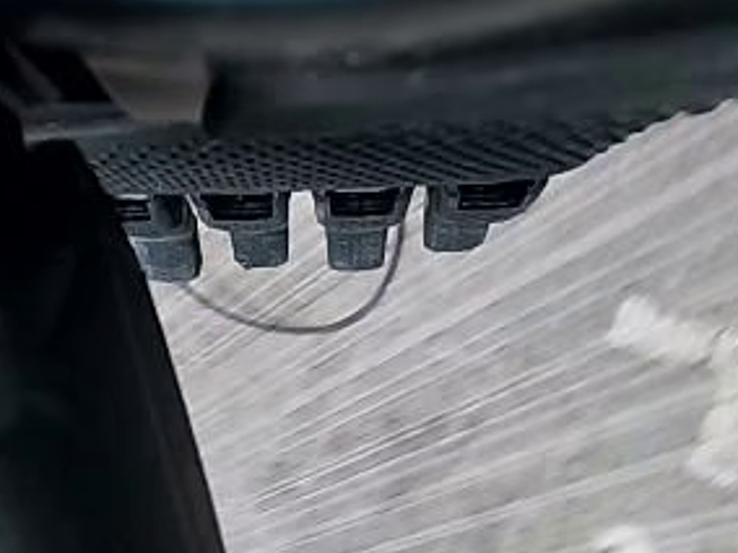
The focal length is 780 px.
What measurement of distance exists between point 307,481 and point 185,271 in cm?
86.3

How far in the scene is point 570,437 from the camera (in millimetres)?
770

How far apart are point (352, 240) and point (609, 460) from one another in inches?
26.97

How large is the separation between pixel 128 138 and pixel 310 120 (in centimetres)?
1.7

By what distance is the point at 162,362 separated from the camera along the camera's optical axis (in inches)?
2.58

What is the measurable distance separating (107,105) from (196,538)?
1.39 inches

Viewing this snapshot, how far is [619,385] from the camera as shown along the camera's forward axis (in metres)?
0.73

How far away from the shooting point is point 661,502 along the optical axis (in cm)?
73.9

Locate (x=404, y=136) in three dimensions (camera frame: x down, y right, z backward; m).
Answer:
(-0.012, 0.003, -0.073)

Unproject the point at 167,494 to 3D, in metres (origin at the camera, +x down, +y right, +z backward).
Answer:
(0.017, -0.016, -0.060)

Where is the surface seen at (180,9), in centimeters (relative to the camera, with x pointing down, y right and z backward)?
(-1.6, -1.2, -5.2)

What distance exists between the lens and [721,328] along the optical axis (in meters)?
0.68

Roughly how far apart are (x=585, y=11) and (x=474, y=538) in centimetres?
86.6

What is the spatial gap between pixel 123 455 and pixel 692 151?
66.9 cm

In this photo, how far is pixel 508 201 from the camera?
0.11 meters

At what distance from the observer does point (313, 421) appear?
3.059 ft

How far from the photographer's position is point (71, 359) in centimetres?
5.2

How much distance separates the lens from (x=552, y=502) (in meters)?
0.80
